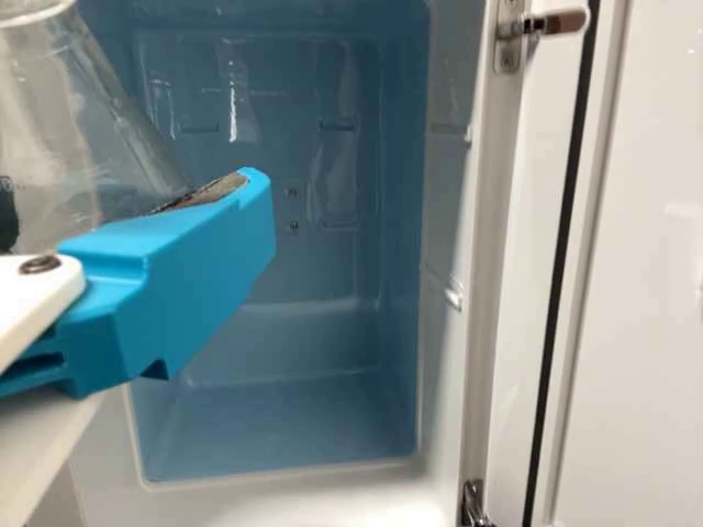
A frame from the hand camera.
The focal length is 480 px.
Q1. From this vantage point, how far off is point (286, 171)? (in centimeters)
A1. Roughly 42.5 cm.

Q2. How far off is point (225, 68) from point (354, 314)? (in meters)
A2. Roughly 0.247 m.

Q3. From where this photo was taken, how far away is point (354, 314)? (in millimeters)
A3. Roughly 469 mm.

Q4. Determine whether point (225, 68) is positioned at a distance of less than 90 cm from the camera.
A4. Yes.

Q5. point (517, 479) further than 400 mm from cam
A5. No.

